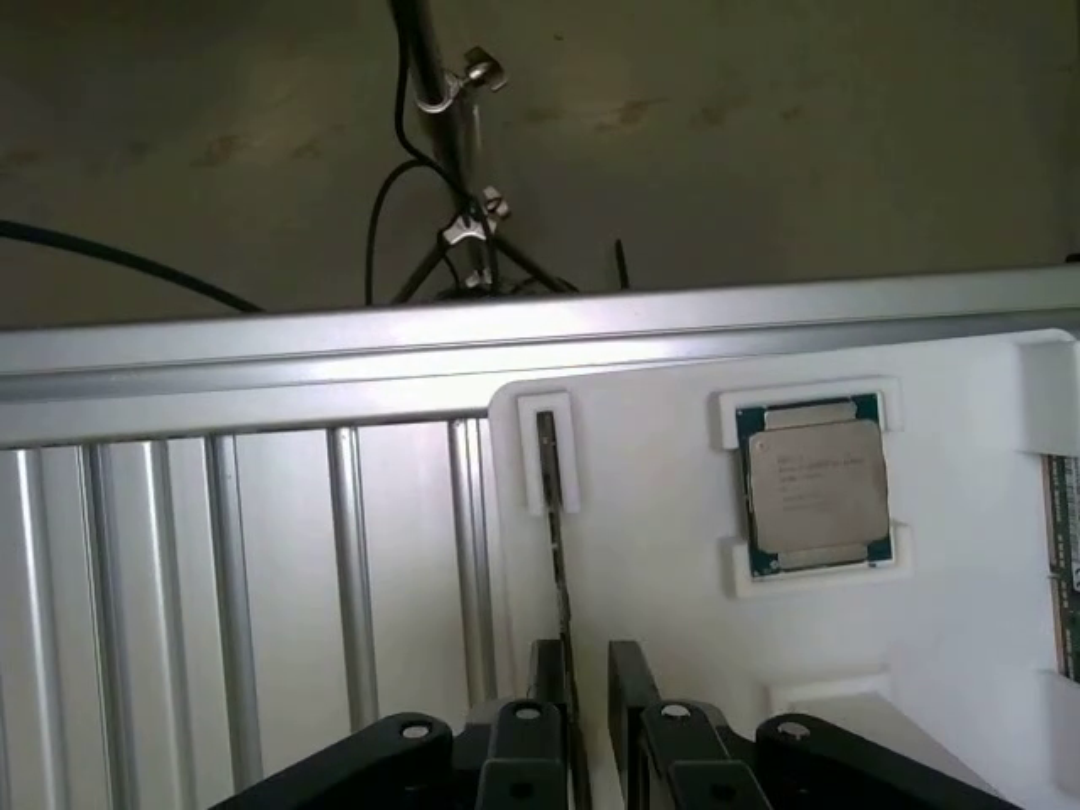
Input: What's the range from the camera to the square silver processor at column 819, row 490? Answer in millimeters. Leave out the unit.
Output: 200
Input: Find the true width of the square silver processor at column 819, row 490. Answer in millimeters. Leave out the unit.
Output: 41
